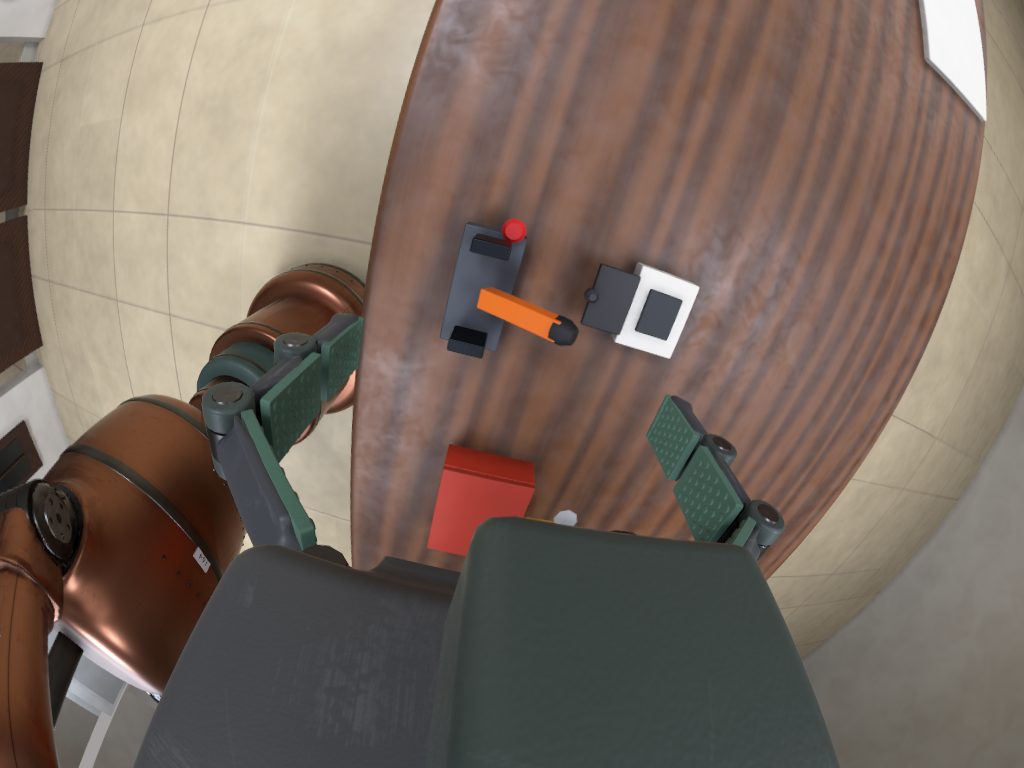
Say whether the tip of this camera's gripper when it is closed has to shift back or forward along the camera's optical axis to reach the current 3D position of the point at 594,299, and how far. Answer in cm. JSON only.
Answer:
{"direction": "forward", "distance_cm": 25.0}

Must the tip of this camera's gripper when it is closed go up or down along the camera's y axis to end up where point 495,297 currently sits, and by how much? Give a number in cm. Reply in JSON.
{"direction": "up", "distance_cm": 8.6}

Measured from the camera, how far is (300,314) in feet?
3.244

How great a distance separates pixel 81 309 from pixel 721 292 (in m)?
2.826

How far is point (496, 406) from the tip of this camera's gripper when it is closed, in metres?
0.372

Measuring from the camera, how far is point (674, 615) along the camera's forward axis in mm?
26

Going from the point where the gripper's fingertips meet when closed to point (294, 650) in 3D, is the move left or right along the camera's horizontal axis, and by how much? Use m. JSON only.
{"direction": "left", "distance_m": 0.025}

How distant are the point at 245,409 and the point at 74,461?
0.641 m

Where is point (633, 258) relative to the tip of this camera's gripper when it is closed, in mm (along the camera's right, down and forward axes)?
(145, -149, 272)

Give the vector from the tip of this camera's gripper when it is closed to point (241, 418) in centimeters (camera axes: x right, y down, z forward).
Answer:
(-7.3, 1.1, -8.5)

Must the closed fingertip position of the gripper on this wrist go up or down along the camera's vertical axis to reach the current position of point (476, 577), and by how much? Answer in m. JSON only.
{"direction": "down", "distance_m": 0.016}

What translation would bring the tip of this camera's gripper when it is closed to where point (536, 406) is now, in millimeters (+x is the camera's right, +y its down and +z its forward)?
(32, 32, 369)

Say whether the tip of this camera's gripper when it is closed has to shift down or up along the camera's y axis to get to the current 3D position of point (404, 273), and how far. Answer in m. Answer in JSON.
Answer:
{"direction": "up", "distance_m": 0.132}

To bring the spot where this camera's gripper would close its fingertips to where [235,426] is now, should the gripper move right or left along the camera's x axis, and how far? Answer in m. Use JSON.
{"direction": "left", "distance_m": 0.072}

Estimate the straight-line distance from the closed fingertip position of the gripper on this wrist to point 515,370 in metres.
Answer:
0.344

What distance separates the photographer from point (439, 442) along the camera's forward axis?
0.572 metres

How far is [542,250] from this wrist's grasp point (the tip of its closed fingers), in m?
0.314

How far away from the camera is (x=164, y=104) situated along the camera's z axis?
0.860m

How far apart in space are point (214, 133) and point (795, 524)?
7.005ft

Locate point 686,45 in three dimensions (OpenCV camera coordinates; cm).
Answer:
(20.5, -39.8, 31.4)
